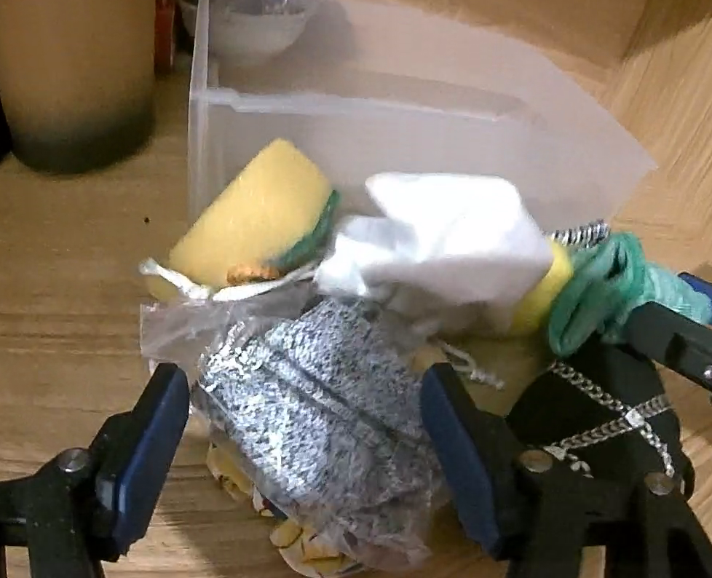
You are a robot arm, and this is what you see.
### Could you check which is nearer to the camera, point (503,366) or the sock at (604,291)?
The sock at (604,291) is closer.

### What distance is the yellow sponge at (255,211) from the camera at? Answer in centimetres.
Around 12.7 cm.

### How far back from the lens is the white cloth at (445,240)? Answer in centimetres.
It's about 13.1 cm away.

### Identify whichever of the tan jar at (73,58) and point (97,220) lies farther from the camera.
Probably point (97,220).

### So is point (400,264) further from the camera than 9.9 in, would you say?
no

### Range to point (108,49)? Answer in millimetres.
It's roughly 150 mm from the lens.

